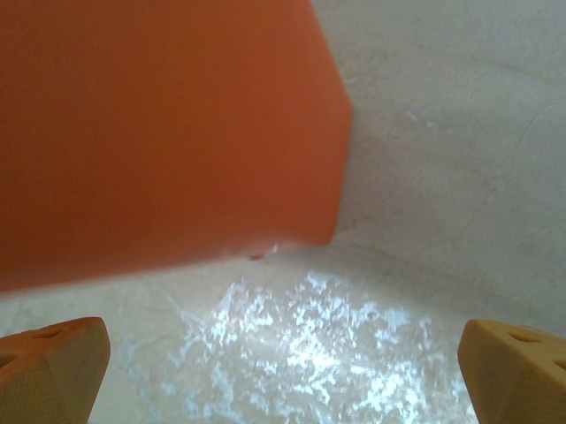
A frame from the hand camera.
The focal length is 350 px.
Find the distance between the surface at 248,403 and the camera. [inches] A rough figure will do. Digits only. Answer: 7
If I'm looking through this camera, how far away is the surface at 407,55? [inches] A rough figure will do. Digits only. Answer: 6
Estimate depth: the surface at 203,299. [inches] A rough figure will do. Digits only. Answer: 7
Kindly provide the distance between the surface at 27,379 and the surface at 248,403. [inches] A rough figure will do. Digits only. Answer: 5
